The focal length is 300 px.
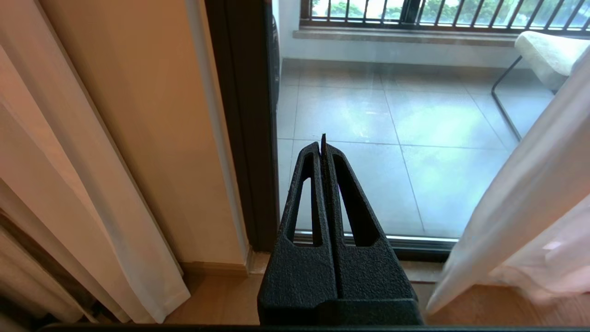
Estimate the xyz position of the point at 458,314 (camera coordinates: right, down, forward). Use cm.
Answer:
(59.3, 51.5, 106.4)

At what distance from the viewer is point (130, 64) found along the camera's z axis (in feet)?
1.760

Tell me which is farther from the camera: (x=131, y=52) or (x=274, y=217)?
(x=274, y=217)

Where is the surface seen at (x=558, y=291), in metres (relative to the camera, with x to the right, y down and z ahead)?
(0.983, 0.444, 1.089)

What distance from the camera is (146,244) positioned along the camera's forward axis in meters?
0.816

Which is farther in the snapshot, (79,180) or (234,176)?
(234,176)

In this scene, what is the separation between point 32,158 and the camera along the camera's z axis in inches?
20.52

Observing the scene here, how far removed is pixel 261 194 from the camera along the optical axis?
3.122 ft

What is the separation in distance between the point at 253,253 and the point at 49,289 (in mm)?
653

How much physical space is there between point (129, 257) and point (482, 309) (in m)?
1.193

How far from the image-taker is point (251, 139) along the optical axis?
77.1 cm

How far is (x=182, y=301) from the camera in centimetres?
108.6

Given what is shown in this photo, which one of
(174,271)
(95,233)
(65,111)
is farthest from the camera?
(174,271)

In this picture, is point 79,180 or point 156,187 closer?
point 79,180

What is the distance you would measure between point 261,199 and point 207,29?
1.817 feet

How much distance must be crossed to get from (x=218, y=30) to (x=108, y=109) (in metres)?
0.282

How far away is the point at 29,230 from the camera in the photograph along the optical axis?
66.9cm

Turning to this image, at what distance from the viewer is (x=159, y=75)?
552mm

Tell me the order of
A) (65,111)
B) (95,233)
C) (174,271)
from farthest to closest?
1. (174,271)
2. (95,233)
3. (65,111)

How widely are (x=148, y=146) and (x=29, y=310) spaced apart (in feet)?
2.536

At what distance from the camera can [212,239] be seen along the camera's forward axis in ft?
3.280

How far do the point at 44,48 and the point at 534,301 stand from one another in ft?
5.109

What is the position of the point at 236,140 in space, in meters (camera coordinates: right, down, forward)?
(-0.146, -0.078, 0.765)
